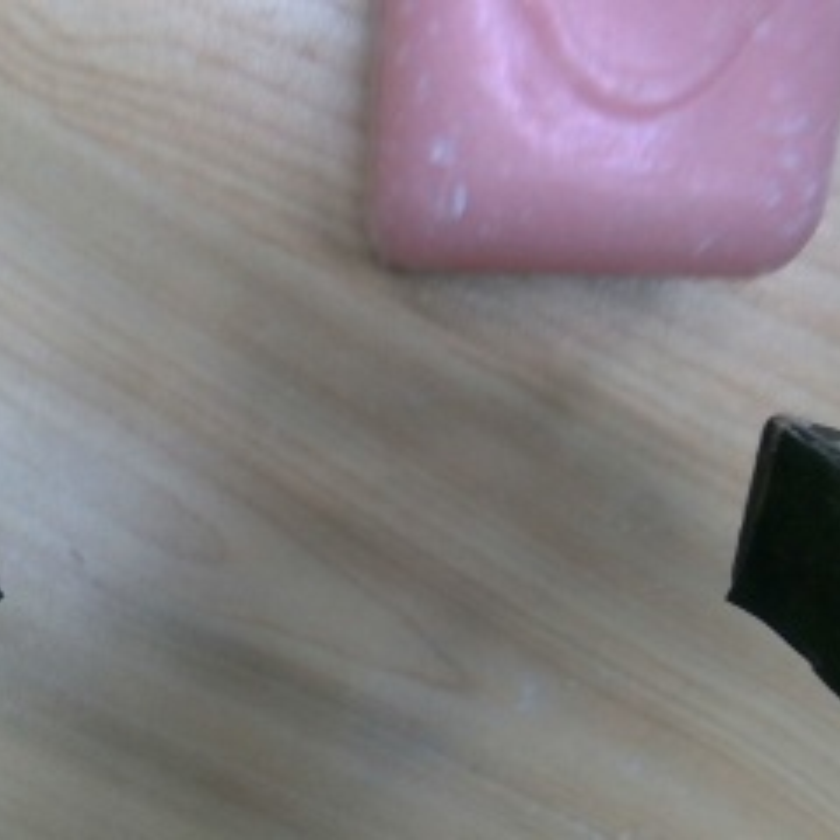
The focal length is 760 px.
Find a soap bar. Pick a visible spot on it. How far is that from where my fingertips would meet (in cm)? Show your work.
Where the fingertips would meet: at (380, 463), depth ~ 11.2 cm
Soap bar: at (610, 131), depth ~ 8.1 cm
Ahead = object depth - fingertip depth = 8.1 - 11.2 = -3.1 cm
Right of the fingertips ~ 2.2 cm
Down from the fingertips ~ -3.7 cm
Total distance = sqrt(ahead**2 + right**2 + down**2) = sqrt((-3.1)**2 + 2.2**2 + (-3.7)**2) = 5.3 cm
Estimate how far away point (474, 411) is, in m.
0.118
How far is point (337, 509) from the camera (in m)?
0.122
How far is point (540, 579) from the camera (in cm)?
12.5
